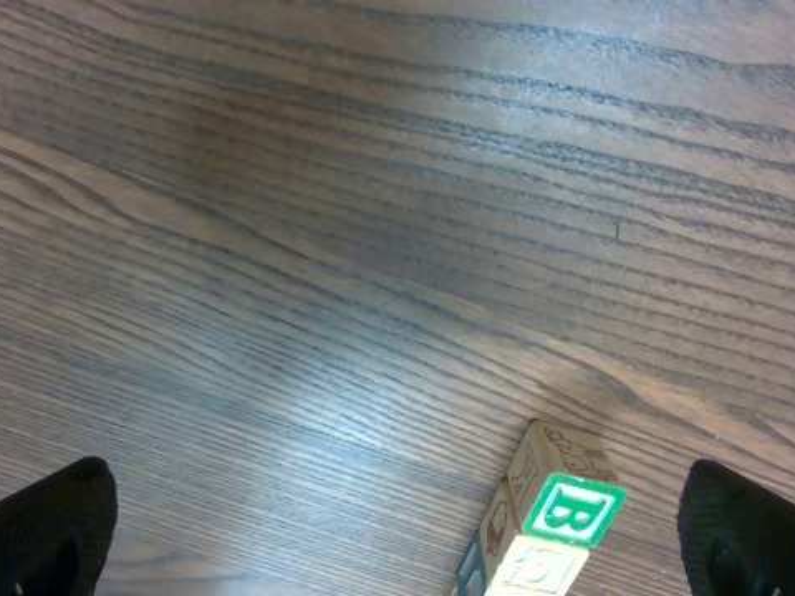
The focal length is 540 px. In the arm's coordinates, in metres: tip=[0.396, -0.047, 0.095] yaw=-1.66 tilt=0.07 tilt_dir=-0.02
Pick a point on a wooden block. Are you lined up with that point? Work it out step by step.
Wooden block: pixel (565, 502)
Spot straight below the gripper: (389, 286)
Offset right in the image ≈ 0.063 m
Offset up in the image ≈ -0.069 m
Image right, in the arm's axes = (cos(yaw), sin(yaw)) = (cos(-1.66), sin(-1.66)) = (-0.089, -0.996)
Image up, in the arm's axes = (-sin(yaw), cos(yaw)) = (0.996, -0.089)
Move = offset right × image right + offset up × image up = 0.063 × (-0.089, -0.996) + (-0.069) × (0.996, -0.089) = (-0.074, -0.057) m
Target = tip + move = (0.396, -0.047) + (-0.074, -0.057) = (0.322, -0.104) m
Distance to move = √((-0.074)² + (-0.057)²) = 0.093 m
Lined up (within 0.02 m)? 0.093 ≥ 0.02, so no
